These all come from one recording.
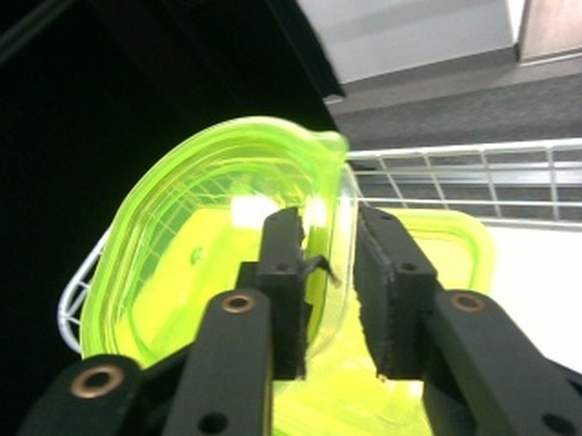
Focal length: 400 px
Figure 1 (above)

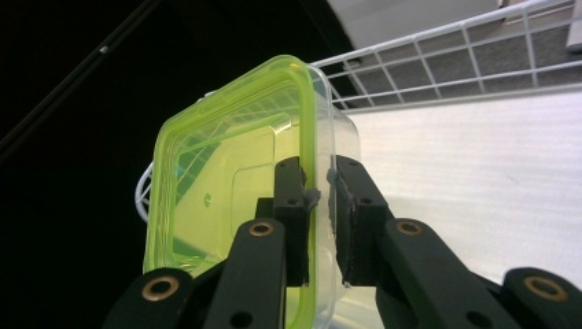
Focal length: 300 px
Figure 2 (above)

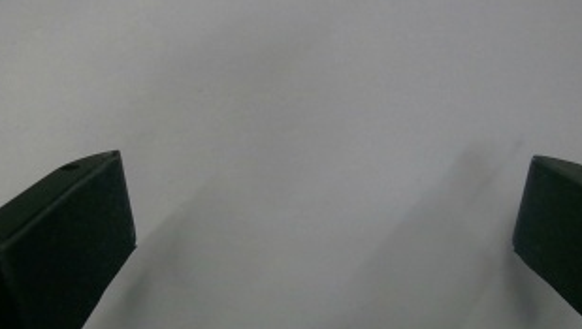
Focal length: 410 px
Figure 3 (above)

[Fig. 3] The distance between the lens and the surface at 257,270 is 0.1 m.
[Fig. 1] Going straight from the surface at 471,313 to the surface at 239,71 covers 1.4 m.
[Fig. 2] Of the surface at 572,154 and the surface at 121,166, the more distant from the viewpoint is the surface at 121,166.
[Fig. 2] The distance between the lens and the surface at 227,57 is 1.3 m.
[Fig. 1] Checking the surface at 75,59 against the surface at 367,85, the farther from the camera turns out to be the surface at 367,85.
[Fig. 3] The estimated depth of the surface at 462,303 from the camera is 0.1 m.
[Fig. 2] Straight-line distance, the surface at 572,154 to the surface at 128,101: 1.2 m.
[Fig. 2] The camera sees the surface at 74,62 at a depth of 1.0 m.
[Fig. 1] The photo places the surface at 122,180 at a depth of 1.2 m.
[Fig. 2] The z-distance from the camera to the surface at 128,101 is 1.1 m.
